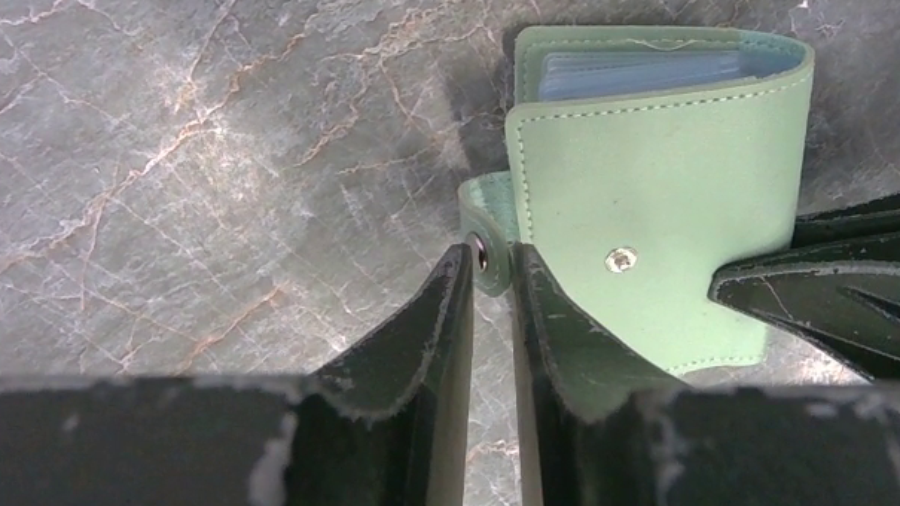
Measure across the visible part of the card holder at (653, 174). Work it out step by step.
Actual span ≈ 8.3 cm
Edges: (493, 175), (794, 212)
Span in pixels = √((794 − 493)² + (212 − 175)²) = 303 px
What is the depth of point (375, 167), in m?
0.180
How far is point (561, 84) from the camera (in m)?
0.156
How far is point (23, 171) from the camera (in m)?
0.162
